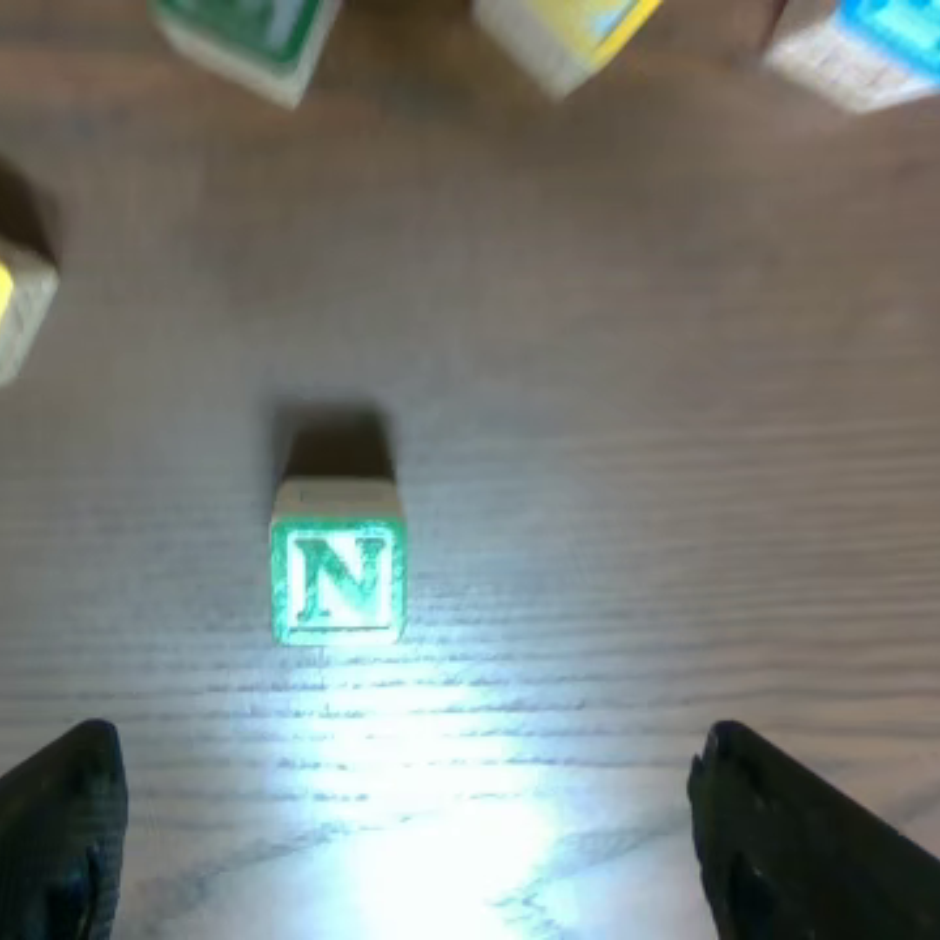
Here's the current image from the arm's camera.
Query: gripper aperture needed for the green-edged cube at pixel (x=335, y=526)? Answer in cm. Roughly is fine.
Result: I'd estimate 3 cm.
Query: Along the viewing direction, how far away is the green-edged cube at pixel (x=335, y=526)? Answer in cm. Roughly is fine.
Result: That's 18 cm.
